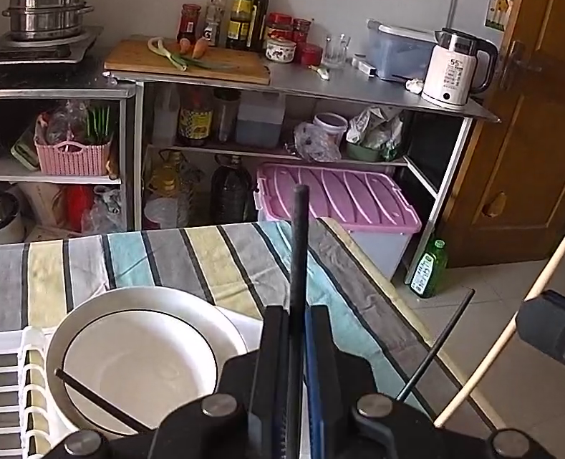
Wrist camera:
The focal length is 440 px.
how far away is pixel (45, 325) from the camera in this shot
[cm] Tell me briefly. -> The range from the camera to pixel (45, 325) is 39.4 cm.
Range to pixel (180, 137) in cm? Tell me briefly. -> Pixel (180, 137) lies at roughly 147.8 cm from the camera.
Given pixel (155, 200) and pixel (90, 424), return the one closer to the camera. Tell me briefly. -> Of pixel (155, 200) and pixel (90, 424), the one in front from the camera's view is pixel (90, 424).
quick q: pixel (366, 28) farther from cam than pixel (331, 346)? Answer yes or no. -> Yes.
